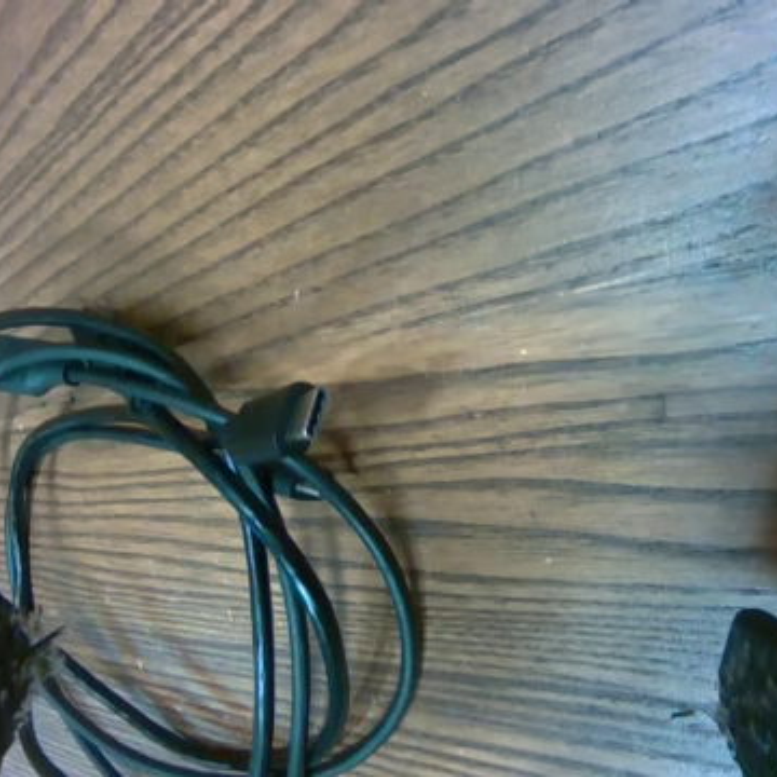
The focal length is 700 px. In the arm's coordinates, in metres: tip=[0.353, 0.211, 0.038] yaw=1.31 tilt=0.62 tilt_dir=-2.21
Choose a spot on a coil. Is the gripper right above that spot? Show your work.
Coil: at (111, 370)
Spot straight below the gripper: (520, 526)
Gap right in the image ≈ -0.104 m
Gap up in the image ≈ 0.021 m
Image right, in the arm's axes = (cos(yaw), sin(yaw)) = (cos(1.31), sin(1.31)) = (0.258, 0.966)
Image up, in the arm's axes = (-sin(yaw), cos(yaw)) = (-0.966, 0.258)
Move = gap right × image right + gap up × image up = -0.104 × (0.258, 0.966) + 0.021 × (-0.966, 0.258) = (-0.047, -0.095) m
New position = tip + move = (0.353, 0.211) + (-0.047, -0.095) = (0.306, 0.116) m
Distance to move = √((-0.047)² + (-0.095)²) = 0.106 m
Lined up (within 0.02 m)? 0.106 ≥ 0.02, so no
